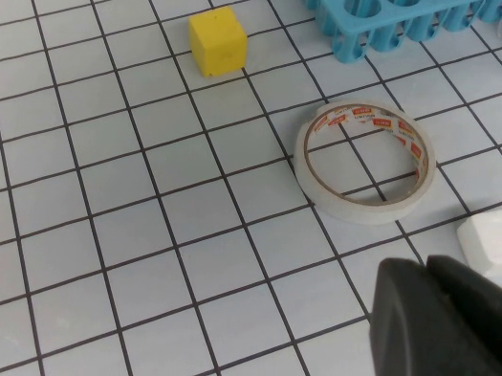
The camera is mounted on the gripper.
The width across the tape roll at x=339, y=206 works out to 3.6 inches.
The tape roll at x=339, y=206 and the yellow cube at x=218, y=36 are 6.3 inches apart.
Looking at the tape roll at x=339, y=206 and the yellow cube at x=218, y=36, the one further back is the yellow cube.
